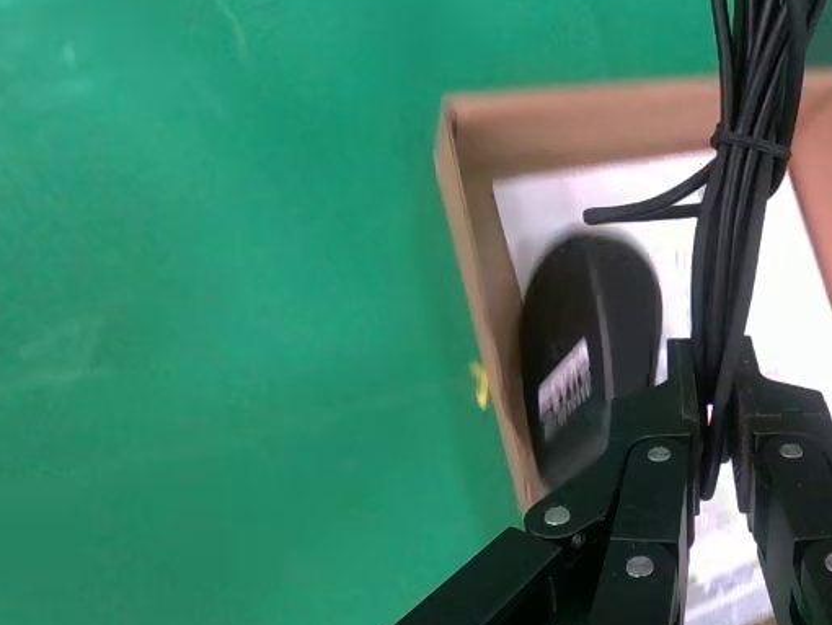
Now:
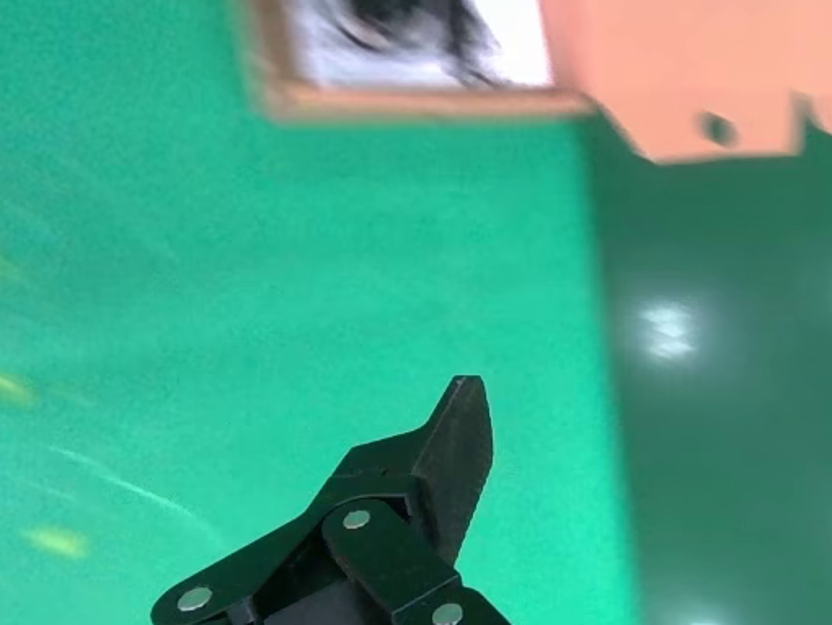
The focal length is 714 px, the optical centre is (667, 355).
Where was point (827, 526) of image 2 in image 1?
out of view
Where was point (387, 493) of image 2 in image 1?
on the gripper
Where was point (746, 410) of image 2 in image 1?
out of view
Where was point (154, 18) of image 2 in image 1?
out of view
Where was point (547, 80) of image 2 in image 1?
out of view
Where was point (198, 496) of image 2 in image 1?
out of view
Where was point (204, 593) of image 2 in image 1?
on the gripper
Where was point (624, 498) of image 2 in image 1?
out of view
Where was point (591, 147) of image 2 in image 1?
out of view
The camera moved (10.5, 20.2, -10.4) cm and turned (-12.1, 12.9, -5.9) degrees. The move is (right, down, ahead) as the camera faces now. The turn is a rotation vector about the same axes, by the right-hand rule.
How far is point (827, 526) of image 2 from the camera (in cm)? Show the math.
In image 1: out of view, so can't triangulate
Depth by eye: about 65.5 cm
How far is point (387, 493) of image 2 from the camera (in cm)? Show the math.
In image 1: it moves with the camera, so can't triangulate
Depth by eye: about 10.7 cm
